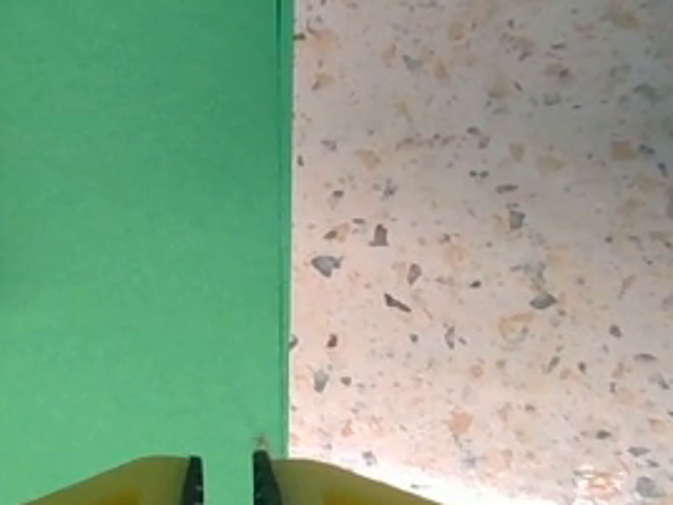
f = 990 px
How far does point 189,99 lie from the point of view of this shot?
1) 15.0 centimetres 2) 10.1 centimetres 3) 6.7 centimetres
1
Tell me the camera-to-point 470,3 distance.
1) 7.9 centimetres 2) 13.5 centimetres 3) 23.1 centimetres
2
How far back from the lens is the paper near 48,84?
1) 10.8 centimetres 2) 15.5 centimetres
2
